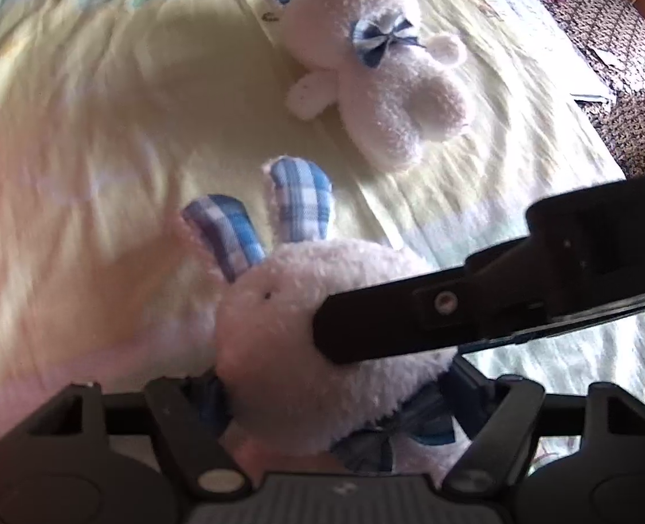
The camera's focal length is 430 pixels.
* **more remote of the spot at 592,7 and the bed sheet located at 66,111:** the spot at 592,7
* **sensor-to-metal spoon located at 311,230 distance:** not in the image
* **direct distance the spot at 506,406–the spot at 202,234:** 128 millimeters
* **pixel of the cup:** can't see any cup
